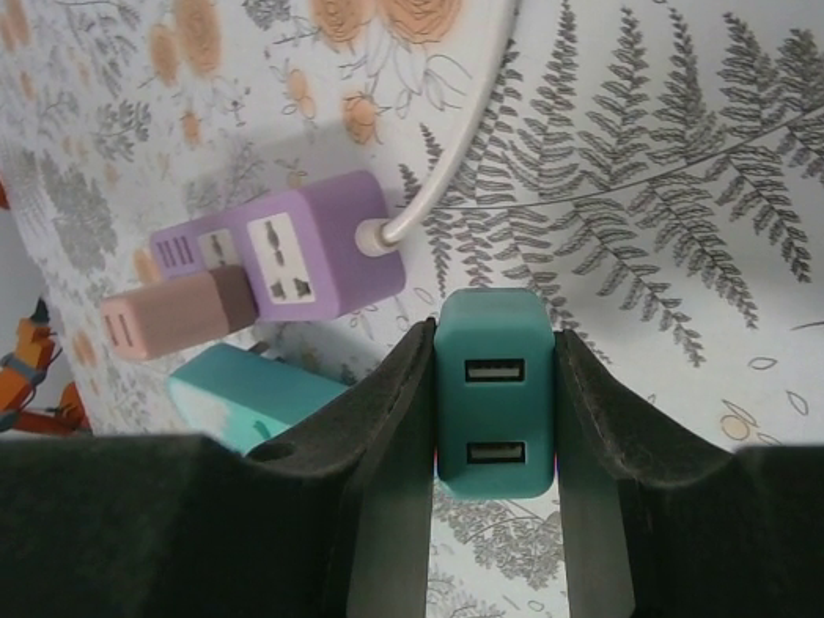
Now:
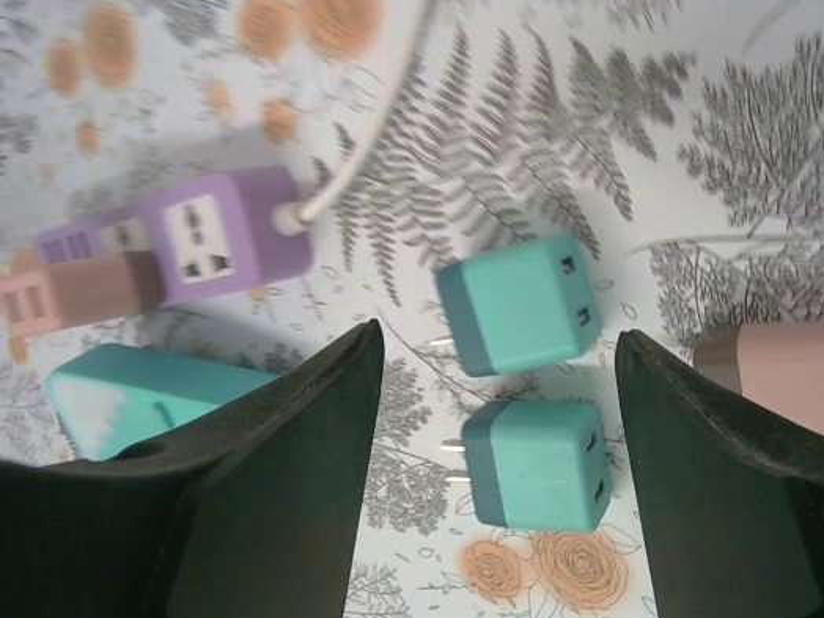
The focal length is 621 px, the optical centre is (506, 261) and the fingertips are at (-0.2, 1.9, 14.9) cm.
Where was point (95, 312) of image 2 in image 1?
[182, 339]
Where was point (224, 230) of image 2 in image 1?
[301, 253]
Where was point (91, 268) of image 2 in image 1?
[178, 291]
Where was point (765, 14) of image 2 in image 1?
out of view
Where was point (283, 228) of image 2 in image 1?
[367, 249]
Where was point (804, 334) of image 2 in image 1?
out of view
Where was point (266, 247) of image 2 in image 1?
[350, 271]
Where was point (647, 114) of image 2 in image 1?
out of view
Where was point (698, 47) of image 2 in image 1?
out of view
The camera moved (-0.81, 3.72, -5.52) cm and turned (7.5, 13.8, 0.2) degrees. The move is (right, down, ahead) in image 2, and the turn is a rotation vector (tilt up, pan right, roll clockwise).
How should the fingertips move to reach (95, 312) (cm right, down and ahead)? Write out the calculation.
Same point in image 1: (182, 339)
Lens distortion: small
With the camera's turn undone = (182, 339) rotated by (-7.5, -13.8, -0.2) degrees = (-54, 448)
Disparity in x = -54 - 95 = -149 px
Pixels from centre = -54 - 506 = -560 px
Depth = (focal length * move right - pixels from centre * move ahead) / disparity = (621 * (-0.81) - (-560) * (-5.52)) / (-149) = (-503.01 - 3091.2) / (-149) = -3594.21 / (-149) = 24.1 cm
Right of the camera ~ -16.1 cm
Down from the camera ~ 2.0 cm
From the fingertips = (right, down, depth) - fingertips = (-16.1, 2.0, 24.1) - (-0.2, 1.9, 14.9) = (-15.9, 0.1, 9.2) cm
Would the fingertips close on that exact spot? no
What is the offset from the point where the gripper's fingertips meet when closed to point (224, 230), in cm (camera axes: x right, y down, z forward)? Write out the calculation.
Same point in image 1: (301, 253)
Lens distortion: small
With the camera's turn undone = (301, 253) rotated by (-7.5, -13.8, -0.2) degrees = (114, 340)
Disparity in x = 114 - 224 = -110 px
Pixels from centre = 114 - 506 = -392 px
Depth = (focal length * move right - pixels from centre * move ahead) / disparity = (621 * (-0.81) - (-392) * (-5.52)) / (-110) = (-503.01 - 2163.84) / (-110) = -2666.85 / (-110) = 24.2 cm
Right of the camera = (x - centre x) * depth / focal length = (224 - 506) * 24.2 / 621 = -11.0 cm
Down from the camera = (y - centre y) * depth / focal length = (230 - 261) * 24.2 / 621 = -1.2 cm
From the fingertips = (right, down, depth) - fingertips = (-11.0, -1.2, 24.2) - (-0.2, 1.9, 14.9) = (-10.8, -3.1, 9.3) cm
Would the fingertips close on that exact spot? no
